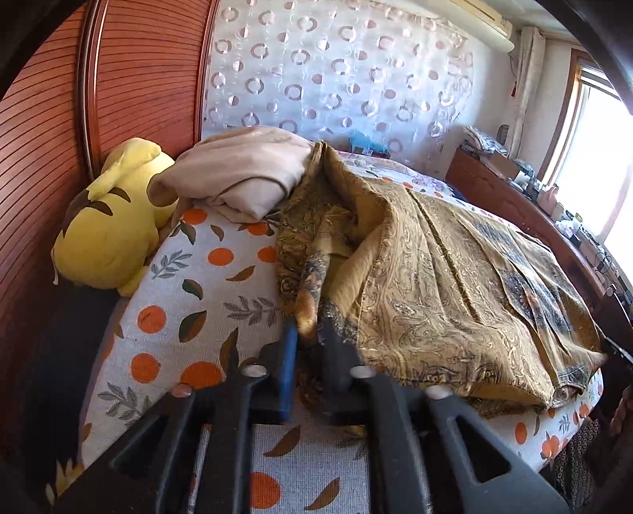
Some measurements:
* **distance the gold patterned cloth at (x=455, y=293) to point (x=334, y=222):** 12.7 cm.
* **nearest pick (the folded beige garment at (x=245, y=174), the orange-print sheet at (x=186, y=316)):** The orange-print sheet.
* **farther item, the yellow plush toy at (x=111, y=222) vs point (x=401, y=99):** Point (x=401, y=99).
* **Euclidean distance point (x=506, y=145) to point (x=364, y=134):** 136.1 cm.
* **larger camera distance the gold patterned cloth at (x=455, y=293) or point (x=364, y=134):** Point (x=364, y=134).
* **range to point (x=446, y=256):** 23.2 cm.
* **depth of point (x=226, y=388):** 6.7 cm.
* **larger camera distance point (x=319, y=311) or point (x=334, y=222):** Point (x=334, y=222).
